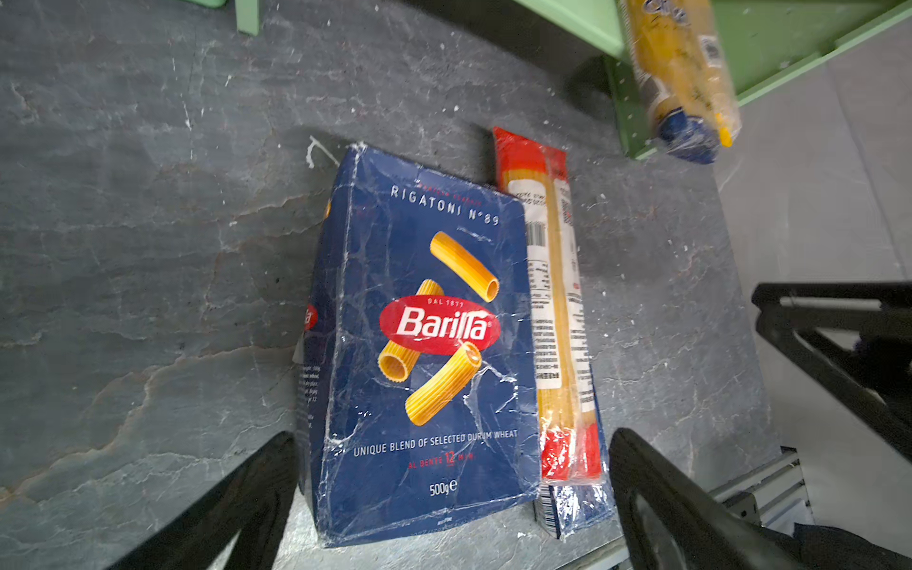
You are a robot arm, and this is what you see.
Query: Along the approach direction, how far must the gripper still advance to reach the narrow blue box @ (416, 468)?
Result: 5.2cm
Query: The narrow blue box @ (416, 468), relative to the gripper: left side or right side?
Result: left
